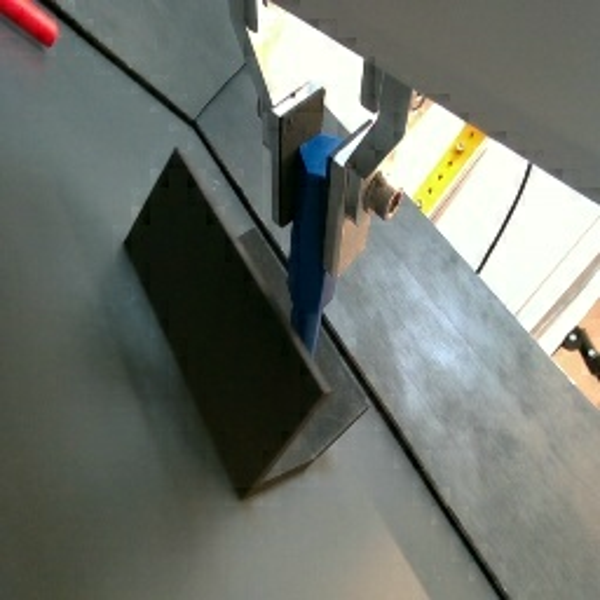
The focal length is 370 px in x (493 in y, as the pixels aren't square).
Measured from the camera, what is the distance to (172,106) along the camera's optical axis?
0.47 m

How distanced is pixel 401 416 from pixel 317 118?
26.6cm

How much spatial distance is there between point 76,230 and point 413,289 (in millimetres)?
346

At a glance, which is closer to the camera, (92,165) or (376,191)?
(376,191)

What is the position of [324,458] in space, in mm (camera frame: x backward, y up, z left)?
(-215, -69, -19)

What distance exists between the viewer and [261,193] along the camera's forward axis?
46.5cm

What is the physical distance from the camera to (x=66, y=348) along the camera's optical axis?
12.4 centimetres

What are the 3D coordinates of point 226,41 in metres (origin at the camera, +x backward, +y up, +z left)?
(-0.540, 0.291, 0.099)

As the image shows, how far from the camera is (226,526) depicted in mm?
130

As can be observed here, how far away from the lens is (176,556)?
0.11m

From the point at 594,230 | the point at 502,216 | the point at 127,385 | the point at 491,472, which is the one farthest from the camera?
the point at 502,216

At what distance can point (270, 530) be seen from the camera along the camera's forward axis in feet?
0.47

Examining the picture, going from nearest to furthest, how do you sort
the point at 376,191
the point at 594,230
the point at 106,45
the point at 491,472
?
1. the point at 376,191
2. the point at 491,472
3. the point at 106,45
4. the point at 594,230

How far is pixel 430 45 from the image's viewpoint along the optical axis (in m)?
0.06

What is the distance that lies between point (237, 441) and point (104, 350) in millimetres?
57

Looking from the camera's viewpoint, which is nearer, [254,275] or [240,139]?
[254,275]

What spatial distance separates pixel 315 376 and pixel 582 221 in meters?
0.50

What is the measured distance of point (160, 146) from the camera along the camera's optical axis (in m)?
0.34

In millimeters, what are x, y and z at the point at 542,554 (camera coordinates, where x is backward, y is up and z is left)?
(-306, -159, -210)

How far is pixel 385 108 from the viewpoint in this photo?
0.326ft

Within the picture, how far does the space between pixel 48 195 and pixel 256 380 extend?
0.387 feet

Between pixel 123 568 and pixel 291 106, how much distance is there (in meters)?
0.12

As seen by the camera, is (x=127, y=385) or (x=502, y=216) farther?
(x=502, y=216)
